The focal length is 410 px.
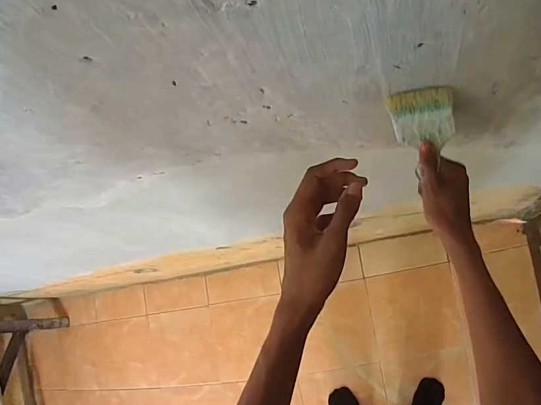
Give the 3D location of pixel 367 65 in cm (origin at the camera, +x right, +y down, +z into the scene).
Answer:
(8.4, -12.8, 35.5)

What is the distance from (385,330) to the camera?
1.313m

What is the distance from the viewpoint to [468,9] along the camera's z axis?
27.2 centimetres

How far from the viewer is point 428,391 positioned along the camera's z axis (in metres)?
1.207

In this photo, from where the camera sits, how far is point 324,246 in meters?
0.365

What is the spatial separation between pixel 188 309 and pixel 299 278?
127.7 centimetres

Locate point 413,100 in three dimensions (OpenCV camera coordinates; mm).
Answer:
(149, -113, 411)

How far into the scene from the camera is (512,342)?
0.349 meters

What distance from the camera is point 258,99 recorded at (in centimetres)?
40.7

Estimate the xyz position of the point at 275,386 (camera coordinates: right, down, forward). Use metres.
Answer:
(-0.001, 0.170, 0.356)

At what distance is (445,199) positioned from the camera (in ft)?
1.437

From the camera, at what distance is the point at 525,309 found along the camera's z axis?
1137mm

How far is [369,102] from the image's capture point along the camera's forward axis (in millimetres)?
425
